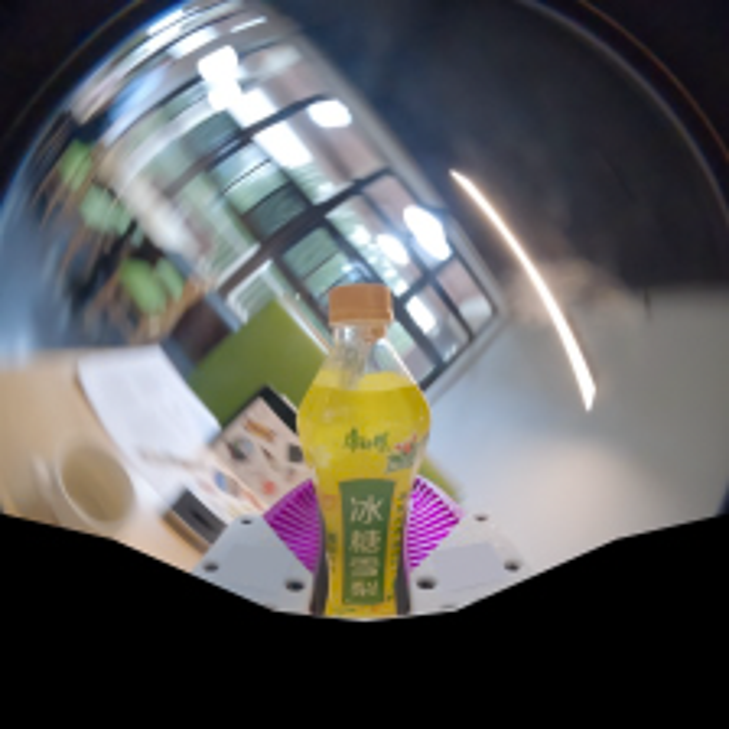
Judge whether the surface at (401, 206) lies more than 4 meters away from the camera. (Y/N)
N
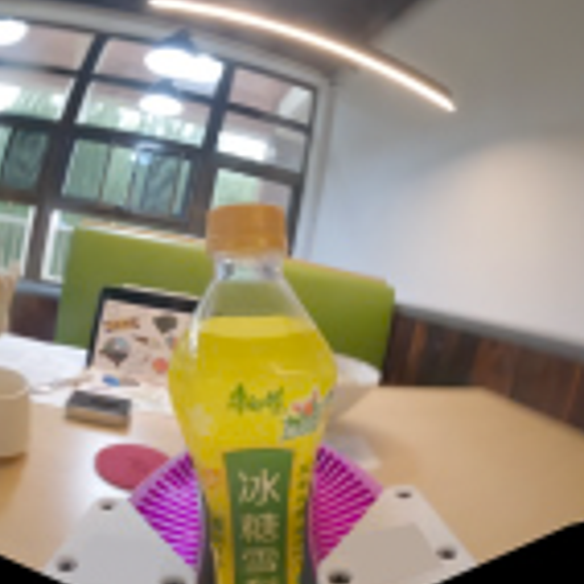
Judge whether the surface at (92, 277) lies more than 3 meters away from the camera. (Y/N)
N
